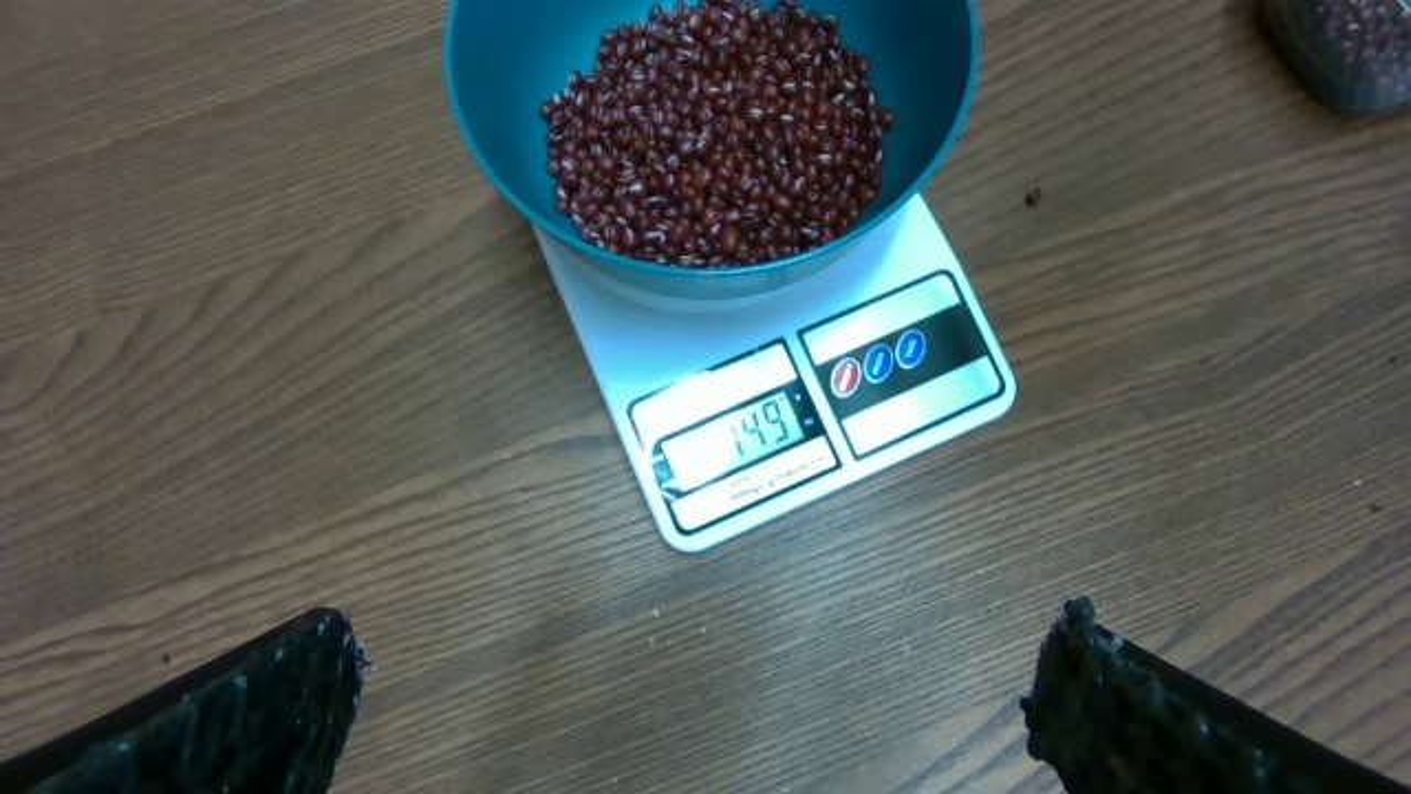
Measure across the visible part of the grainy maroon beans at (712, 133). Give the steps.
Physical span ≈ 12.9 cm
Edges: (547, 133), (885, 133)
Span in pixels = 885 − 547 = 338 px
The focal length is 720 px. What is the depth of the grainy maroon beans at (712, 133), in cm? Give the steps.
Distance from the camera = focal length × physical span / span in pixels = 720 × 12.9 / 338 = 27.5 cm
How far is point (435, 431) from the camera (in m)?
0.299
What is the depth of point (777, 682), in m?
0.273
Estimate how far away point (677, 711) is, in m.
0.271
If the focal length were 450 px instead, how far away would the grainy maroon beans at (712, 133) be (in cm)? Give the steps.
Distance from the camera = focal length × physical span / span in pixels = 450 × 12.9 / 338 = 17.2 cm
